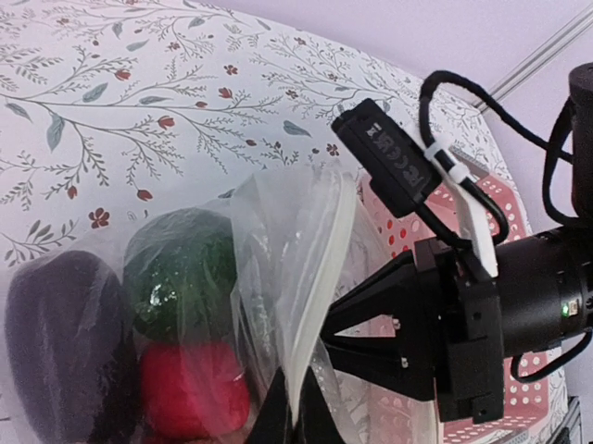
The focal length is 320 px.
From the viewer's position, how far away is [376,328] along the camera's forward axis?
0.230 m

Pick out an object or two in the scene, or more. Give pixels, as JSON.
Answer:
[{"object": "white zip strip", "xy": [320, 278]}, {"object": "dark purple eggplant", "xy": [56, 343]}, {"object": "green avocado", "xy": [181, 272]}]

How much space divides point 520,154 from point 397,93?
0.380 meters

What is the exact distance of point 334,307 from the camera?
0.507ft

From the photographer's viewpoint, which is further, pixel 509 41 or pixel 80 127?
pixel 509 41

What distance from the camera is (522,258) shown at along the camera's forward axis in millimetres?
111

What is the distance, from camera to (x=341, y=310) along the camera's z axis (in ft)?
0.484

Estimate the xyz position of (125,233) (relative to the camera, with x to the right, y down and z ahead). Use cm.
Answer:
(-11.8, 1.1, 20.2)

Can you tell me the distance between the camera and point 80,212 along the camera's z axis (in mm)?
191

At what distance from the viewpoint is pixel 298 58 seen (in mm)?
379

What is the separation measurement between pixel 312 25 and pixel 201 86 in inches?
10.08

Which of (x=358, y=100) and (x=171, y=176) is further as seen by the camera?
(x=358, y=100)

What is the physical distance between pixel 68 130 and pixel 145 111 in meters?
0.071

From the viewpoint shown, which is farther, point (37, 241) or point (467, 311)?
point (37, 241)

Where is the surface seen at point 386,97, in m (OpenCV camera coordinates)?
(0.139, -0.180, 0.436)

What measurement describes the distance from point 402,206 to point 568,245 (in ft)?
0.268

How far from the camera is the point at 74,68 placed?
23.0cm

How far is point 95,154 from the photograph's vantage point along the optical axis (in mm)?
212
